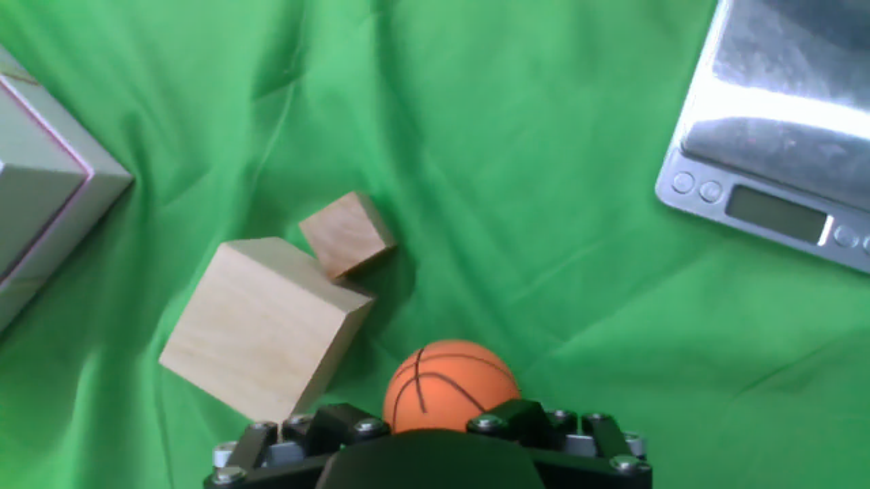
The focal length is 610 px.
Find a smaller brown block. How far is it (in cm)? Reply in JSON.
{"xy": [348, 234], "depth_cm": 27.7}
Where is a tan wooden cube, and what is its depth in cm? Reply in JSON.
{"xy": [267, 326], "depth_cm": 25.1}
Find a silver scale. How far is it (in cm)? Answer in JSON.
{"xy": [775, 129], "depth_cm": 27.0}
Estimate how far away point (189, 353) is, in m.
0.256
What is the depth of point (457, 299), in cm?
29.8
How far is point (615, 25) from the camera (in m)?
0.288
